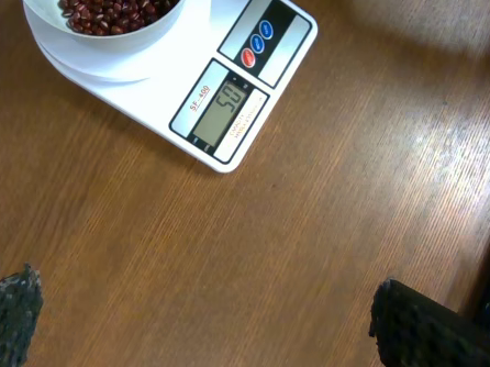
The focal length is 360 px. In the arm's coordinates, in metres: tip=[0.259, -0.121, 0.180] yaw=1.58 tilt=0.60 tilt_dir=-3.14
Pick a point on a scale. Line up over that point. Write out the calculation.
Scale: pixel (198, 86)
Where the gripper would land: (209, 247)
Gap right in the picture ≈ -0.011 m
Gap up in the picture ≈ 0.126 m
Picture right, in the arm's axes = (cos(yaw), sin(yaw)) = (cos(1.58), sin(1.58)) = (-0.009, 1.000)
Picture up, in the arm's axes = (-sin(yaw), cos(yaw)) = (-1.000, -0.009)
Move = gap right × picture right + gap up × picture up = -0.011 × (-0.009, 1.000) + 0.126 × (-1.000, -0.009) = (-0.126, -0.012) m
Goal = tip + move = (0.259, -0.121) + (-0.126, -0.012) = (0.133, -0.133) m
Distance to move = √((-0.126)² + (-0.012)²) = 0.127 m
Lined up before the move (within 0.02 m)? 0.127 ≥ 0.02, so no
